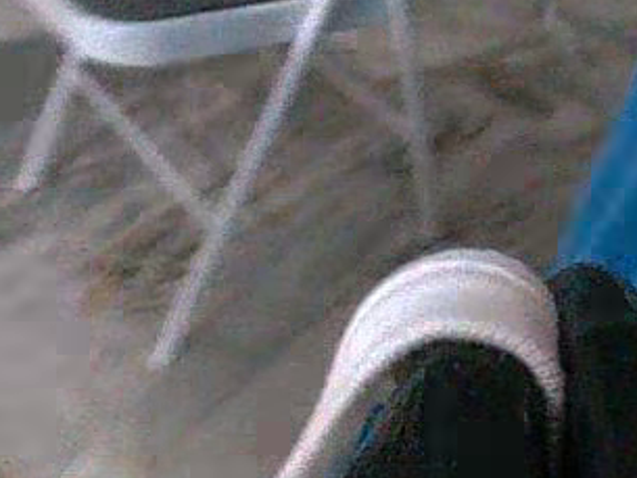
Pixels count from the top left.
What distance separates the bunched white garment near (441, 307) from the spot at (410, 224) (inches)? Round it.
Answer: 44 in.
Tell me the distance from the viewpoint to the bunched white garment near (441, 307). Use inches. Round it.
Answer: 3 in.
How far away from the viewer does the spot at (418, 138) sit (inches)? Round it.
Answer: 41 in.
